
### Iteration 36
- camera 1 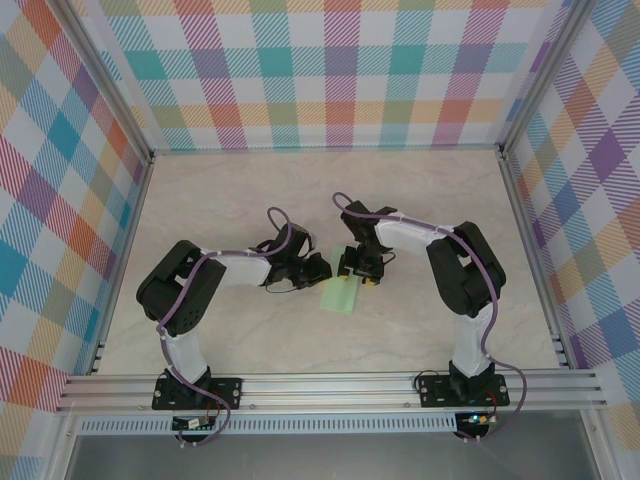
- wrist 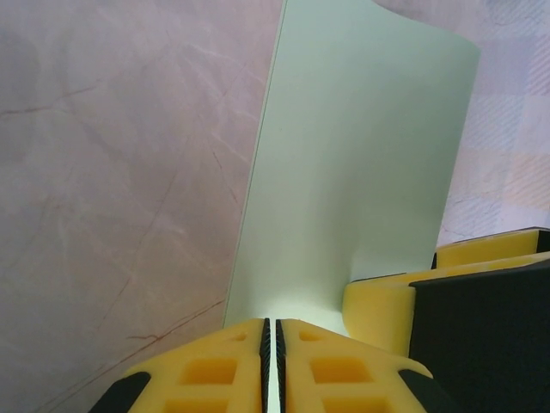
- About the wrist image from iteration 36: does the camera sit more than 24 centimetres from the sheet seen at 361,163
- no

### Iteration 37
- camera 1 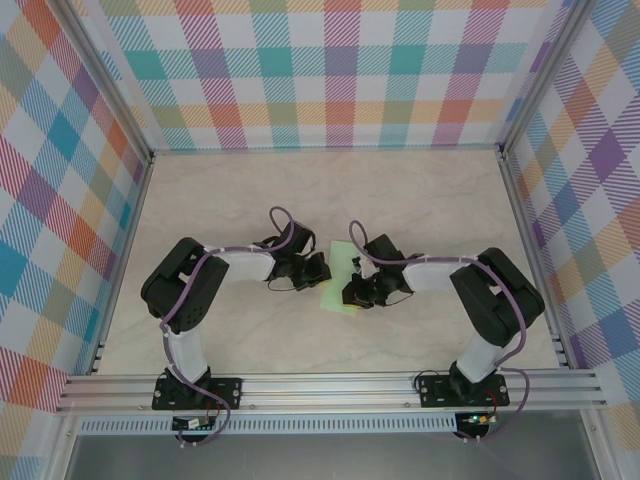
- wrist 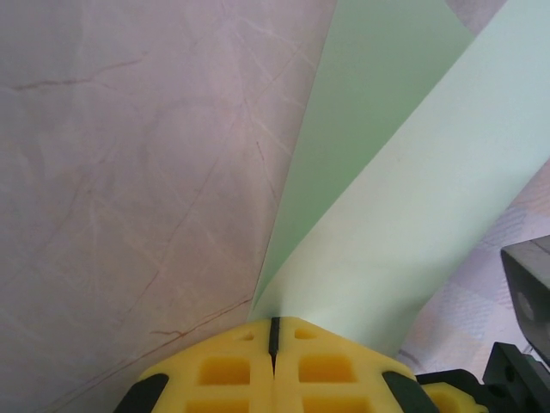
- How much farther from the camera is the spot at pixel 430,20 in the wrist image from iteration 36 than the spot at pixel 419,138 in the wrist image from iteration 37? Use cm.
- 2.5 centimetres
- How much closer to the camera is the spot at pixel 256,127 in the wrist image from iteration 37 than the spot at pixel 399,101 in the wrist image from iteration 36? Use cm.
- 6.0 centimetres
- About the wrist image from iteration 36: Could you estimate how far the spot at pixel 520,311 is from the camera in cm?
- 7.3 centimetres
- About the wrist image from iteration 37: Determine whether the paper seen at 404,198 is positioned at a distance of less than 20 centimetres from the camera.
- yes
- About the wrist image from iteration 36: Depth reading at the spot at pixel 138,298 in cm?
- 7.2 centimetres
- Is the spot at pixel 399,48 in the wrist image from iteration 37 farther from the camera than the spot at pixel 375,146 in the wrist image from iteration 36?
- no
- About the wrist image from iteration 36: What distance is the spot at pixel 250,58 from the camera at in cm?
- 7.8 centimetres
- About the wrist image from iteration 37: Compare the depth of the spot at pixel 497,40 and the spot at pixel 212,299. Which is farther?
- the spot at pixel 497,40
